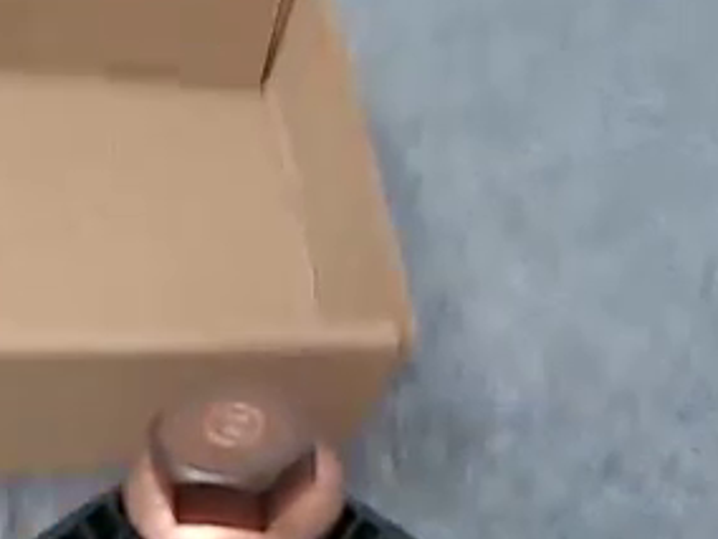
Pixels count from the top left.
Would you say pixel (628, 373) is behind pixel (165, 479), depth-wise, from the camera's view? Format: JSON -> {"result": true}
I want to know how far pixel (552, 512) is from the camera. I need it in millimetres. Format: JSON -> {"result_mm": 378}
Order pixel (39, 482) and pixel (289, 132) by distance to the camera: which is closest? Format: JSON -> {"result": "pixel (39, 482)"}
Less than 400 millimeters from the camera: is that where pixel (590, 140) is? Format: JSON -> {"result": false}
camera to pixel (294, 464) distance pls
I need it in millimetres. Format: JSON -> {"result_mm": 108}
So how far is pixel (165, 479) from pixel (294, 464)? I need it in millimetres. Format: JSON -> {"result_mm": 13}
